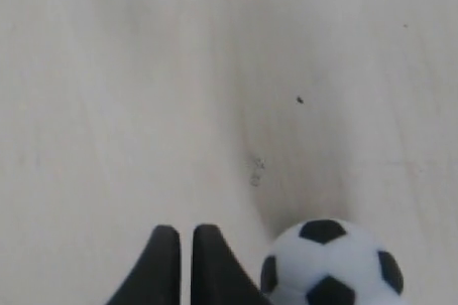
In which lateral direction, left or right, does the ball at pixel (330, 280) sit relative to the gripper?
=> right
